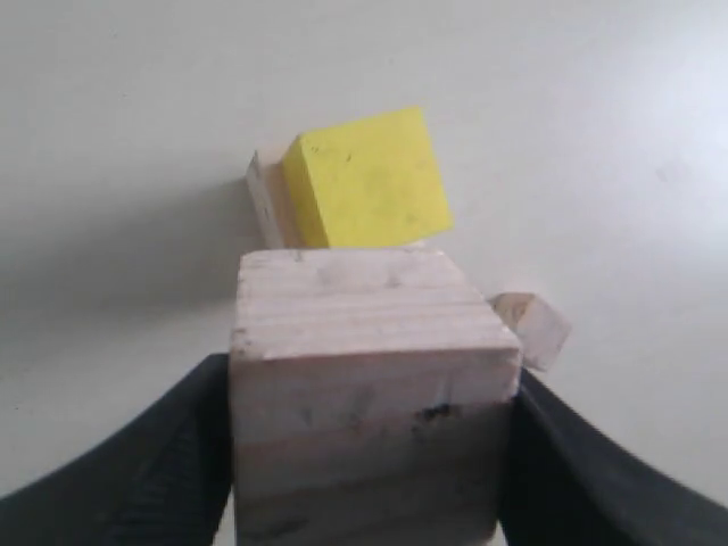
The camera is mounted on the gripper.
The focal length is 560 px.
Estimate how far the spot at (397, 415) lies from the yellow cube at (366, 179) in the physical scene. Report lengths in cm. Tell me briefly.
Going straight from the yellow cube at (366, 179) to the spot at (397, 415) covers 17 cm.

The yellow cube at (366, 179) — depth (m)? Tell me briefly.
The camera sees the yellow cube at (366, 179) at a depth of 0.25 m.

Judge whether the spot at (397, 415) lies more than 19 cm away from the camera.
no

